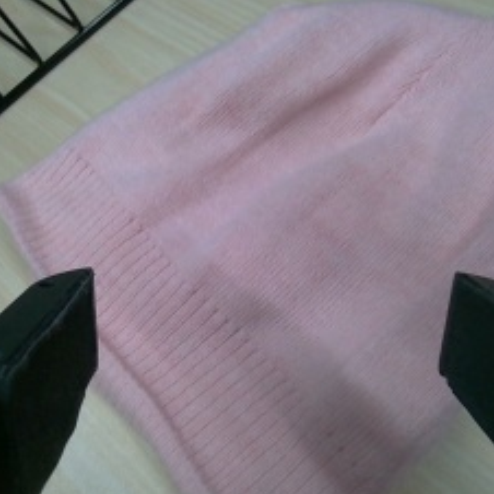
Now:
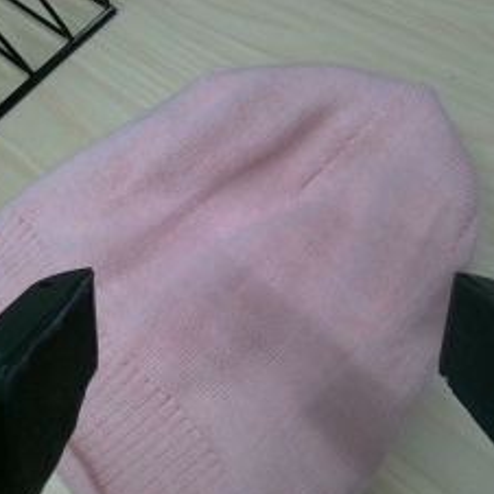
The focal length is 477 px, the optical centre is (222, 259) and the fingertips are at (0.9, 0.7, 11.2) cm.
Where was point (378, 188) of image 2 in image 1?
[456, 116]
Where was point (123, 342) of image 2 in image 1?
[191, 270]
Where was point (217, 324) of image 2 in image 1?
[291, 251]
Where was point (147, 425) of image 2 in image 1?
[215, 357]
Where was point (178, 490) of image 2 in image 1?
[253, 419]
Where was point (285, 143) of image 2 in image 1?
[356, 76]
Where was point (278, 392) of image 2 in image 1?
[355, 320]
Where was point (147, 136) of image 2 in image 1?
[215, 69]
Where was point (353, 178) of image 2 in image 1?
[427, 109]
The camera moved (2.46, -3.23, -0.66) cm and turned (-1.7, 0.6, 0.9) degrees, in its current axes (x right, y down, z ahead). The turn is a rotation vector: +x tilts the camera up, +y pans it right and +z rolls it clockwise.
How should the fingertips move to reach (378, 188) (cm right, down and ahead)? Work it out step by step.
In image 1: (456, 116)
Lens distortion: small
Corrected for the turn = (456, 116) rotated by (1.7, -0.6, -0.9) degrees = (450, 98)
Shift in y = 98 - 188 = -90 px
Pixels from centre = 98 - 259 = -161 px
Depth = (focal length * move down - pixels from centre * move ahead) / shift = (477 * (-3.23) - (-161) * (-0.66)) / (-90) = (-1540.71 - 106.26) / (-90) = -1646.97 / (-90) = 18.3 cm
Right of the camera = (x - centre x) * depth / focal length = (378 - 222) * 18.3 / 477 = 6.0 cm
Down from the camera = (y - centre y) * depth / focal length = (188 - 259) * 18.3 / 477 = -2.7 cm
Offset = (right, down, depth) - fingertips = (6.0, -2.7, 18.3) - (0.9, 0.7, 11.2) = (5.1, -3.4, 7.1) cm
Between the fingers? no
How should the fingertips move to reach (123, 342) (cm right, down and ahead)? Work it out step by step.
In image 1: (191, 270)
Lens distortion: small
Corrected for the turn = (191, 270) rotated by (1.7, -0.6, -0.9) degrees = (186, 256)
Shift in y = 256 - 342 = -86 px
Pixels from centre = 256 - 259 = -3 px
Depth = (focal length * move down - pixels from centre * move ahead) / shift = (477 * (-3.23) - (-3) * (-0.66)) / (-86) = (-1540.71 - 1.98) / (-86) = -1542.69 / (-86) = 17.9 cm
Right of the camera = (x - centre x) * depth / focal length = (123 - 222) * 17.9 / 477 = -3.7 cm
Down from the camera = (y - centre y) * depth / focal length = (342 - 259) * 17.9 / 477 = 3.1 cm
Offset = (right, down, depth) - fingertips = (-3.7, 3.1, 17.9) - (0.9, 0.7, 11.2) = (-4.6, 2.4, 6.7) cm
Between the fingers? no
